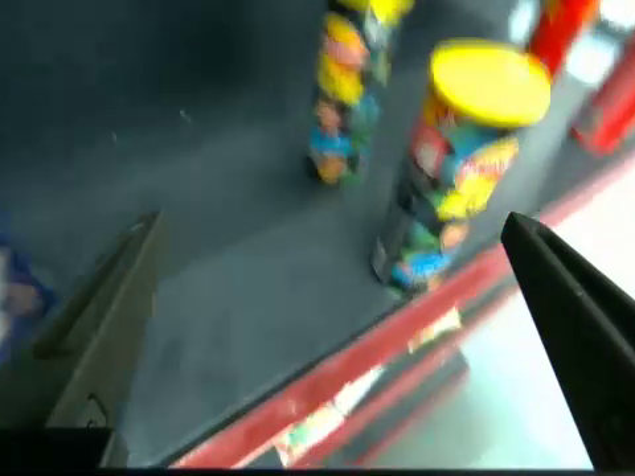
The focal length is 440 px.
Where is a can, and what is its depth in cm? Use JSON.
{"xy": [361, 20], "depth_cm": 34.4}
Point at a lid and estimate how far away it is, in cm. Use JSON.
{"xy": [490, 78], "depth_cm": 26.7}
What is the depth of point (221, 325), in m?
0.381
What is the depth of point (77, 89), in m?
0.410
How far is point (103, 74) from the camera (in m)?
0.415
